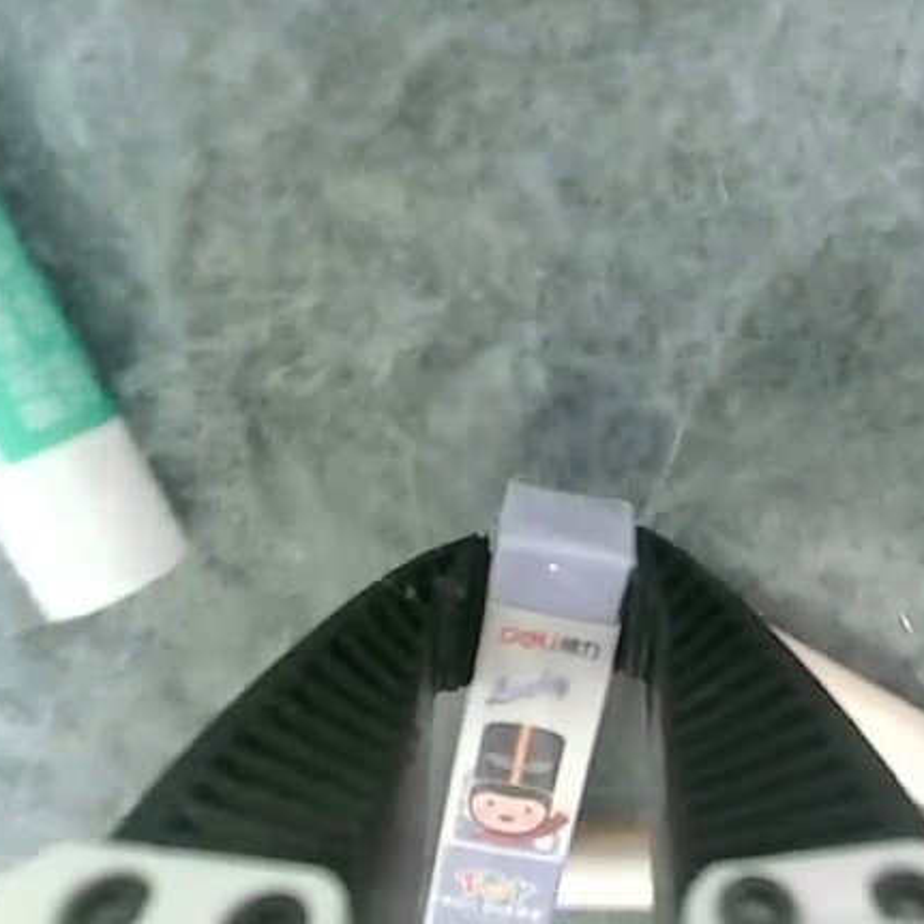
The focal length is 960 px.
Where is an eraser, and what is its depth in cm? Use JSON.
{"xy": [541, 719], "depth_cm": 12.2}
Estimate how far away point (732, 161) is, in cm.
11.9
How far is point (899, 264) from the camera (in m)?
0.122
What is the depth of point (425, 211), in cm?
12.3
